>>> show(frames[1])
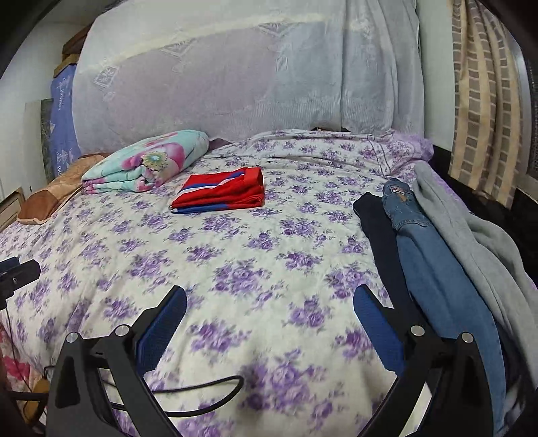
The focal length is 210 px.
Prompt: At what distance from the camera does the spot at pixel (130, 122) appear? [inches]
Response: 29.9 in.

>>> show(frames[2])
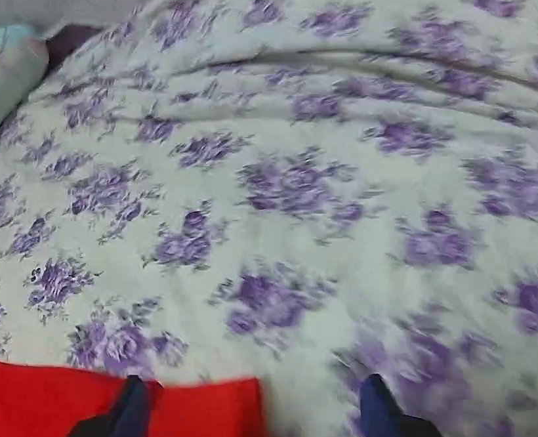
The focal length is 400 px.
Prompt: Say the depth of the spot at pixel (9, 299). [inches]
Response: 10.0 in.

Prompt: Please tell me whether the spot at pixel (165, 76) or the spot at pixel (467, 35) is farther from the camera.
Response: The spot at pixel (165, 76).

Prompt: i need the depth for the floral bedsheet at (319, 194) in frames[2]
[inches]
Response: 10.2 in.

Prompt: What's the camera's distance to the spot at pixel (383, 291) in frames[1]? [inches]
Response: 9.3 in.

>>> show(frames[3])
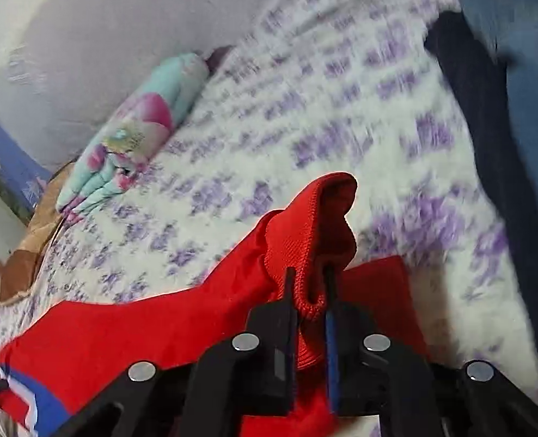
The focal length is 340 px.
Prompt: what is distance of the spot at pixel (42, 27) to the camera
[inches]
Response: 30.4 in.

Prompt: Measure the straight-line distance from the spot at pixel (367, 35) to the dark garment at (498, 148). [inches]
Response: 14.3 in.

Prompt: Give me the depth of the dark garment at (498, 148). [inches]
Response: 4.9 in.

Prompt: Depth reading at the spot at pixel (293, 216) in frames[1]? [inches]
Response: 16.2 in.

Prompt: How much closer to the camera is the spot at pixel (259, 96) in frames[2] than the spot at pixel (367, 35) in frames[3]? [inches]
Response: 2.9 in.

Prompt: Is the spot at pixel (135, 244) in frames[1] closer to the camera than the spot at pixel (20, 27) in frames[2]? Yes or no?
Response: Yes.

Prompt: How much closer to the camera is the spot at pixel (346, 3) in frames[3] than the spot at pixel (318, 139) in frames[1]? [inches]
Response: 7.9 in.

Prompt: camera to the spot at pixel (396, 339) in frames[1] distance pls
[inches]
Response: 2.4 in.

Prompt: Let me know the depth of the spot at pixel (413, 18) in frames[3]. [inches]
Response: 14.0 in.

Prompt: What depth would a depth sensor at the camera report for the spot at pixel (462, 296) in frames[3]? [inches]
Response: 4.6 in.

